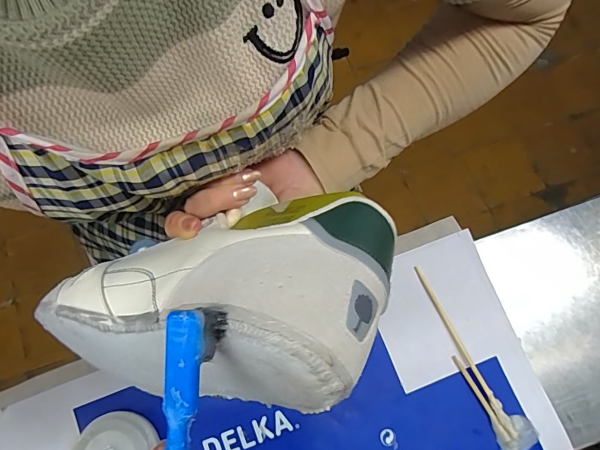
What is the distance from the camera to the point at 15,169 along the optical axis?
0.683 ft

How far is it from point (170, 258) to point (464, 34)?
0.832ft

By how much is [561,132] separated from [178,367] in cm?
162.9

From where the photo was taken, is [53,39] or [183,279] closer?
[53,39]

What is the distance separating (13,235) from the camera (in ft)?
4.062

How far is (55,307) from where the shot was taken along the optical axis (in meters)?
0.258

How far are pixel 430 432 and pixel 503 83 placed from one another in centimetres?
33.0

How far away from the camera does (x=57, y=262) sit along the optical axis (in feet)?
3.968

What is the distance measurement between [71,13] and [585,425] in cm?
54.3

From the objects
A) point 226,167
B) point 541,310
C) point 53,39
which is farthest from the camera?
point 541,310

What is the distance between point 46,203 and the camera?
0.770 ft

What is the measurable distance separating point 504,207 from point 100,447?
4.264ft

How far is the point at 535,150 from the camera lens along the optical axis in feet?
4.659

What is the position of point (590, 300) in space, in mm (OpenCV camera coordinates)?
(324, 85, 468)

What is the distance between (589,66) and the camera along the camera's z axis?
149.6 centimetres

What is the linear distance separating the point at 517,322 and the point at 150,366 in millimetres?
378

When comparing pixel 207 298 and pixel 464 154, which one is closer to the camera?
pixel 207 298

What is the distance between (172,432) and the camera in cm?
14.4

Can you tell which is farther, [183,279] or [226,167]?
[226,167]

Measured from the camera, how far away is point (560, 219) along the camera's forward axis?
19.50 inches

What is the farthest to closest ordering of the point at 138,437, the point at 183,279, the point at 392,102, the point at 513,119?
the point at 513,119 → the point at 138,437 → the point at 392,102 → the point at 183,279

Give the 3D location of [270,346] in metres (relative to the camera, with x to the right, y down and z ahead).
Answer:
(-0.011, 0.046, 0.152)

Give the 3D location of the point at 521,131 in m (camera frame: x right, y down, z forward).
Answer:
(0.753, -0.315, 1.452)
